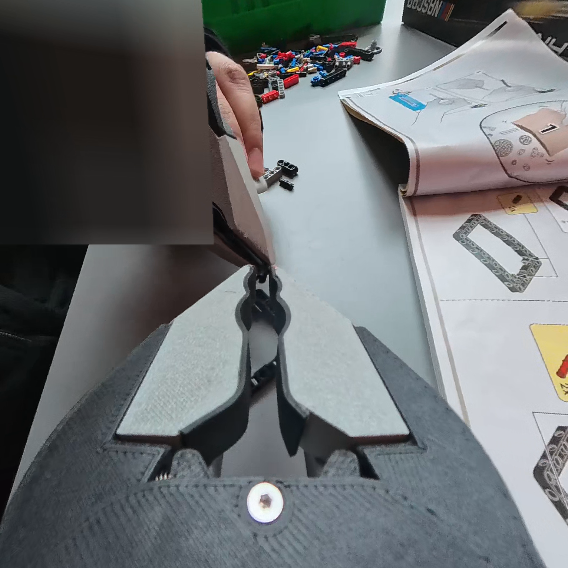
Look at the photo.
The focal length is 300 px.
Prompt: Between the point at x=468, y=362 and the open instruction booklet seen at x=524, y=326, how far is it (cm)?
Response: Around 4.0cm.

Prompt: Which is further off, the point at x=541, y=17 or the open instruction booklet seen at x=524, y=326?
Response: The point at x=541, y=17.

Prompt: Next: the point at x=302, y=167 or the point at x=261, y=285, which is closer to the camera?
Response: The point at x=261, y=285.

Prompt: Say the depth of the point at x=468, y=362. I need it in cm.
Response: Around 16.8cm.

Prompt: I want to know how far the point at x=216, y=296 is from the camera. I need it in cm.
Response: Around 10.9cm.

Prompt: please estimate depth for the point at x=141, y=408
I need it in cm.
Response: Around 6.6cm.

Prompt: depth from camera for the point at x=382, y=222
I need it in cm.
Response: Around 24.4cm.

